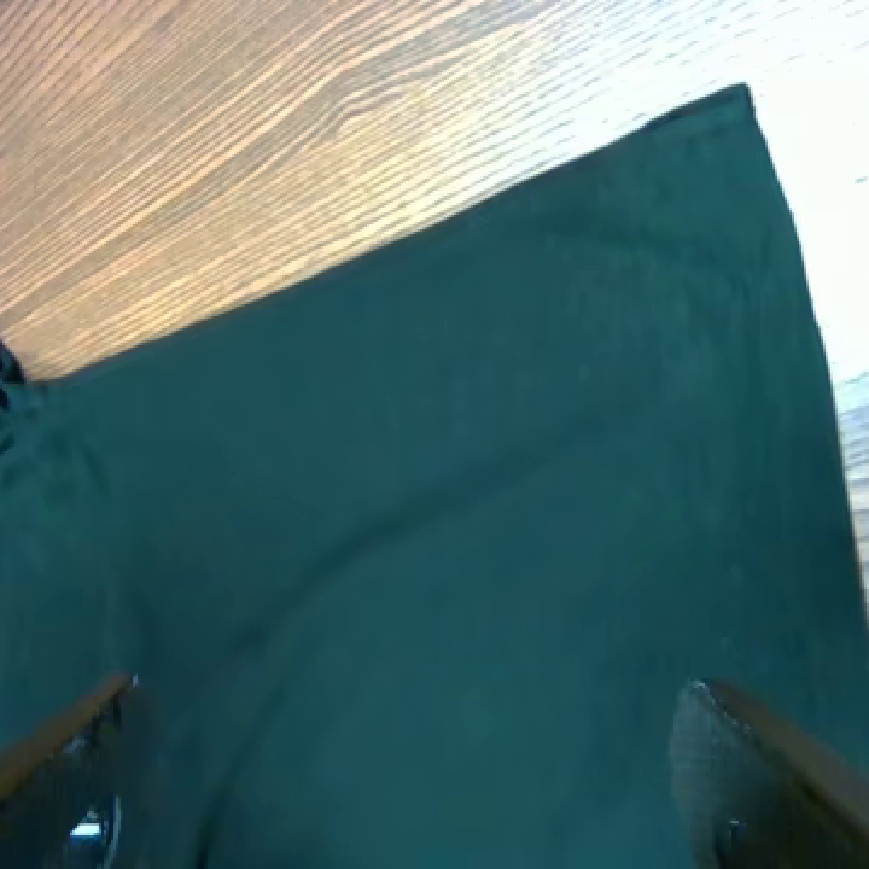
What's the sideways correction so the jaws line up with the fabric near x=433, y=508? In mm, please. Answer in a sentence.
Seen from the wrist camera, the fabric near x=433, y=508 is offset from the fingertips by 7 millimeters to the right.
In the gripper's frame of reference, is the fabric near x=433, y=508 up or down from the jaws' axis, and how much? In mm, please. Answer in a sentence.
The TCP, moving up or down in the gripper's frame to center on the fabric near x=433, y=508, needs to go 101 millimeters down.
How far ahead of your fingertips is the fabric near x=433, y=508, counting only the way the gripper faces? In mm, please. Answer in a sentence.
To be level with the fabric near x=433, y=508, the gripper must still advance 226 millimeters.
